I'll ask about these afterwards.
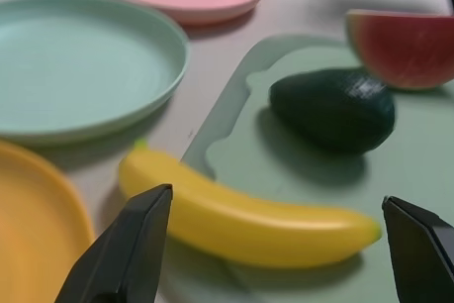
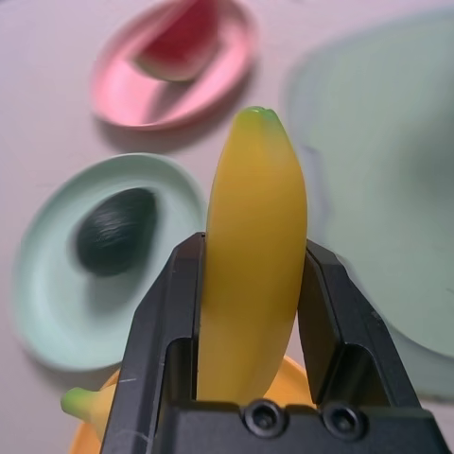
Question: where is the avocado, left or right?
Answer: left

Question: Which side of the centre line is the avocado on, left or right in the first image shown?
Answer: right

